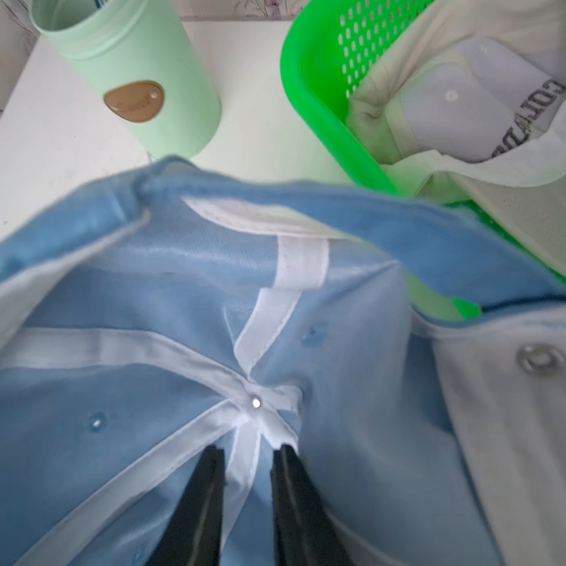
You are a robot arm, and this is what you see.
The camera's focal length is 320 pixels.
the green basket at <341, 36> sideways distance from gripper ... Right by 0.078 metres.
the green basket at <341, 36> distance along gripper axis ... 0.252 metres.
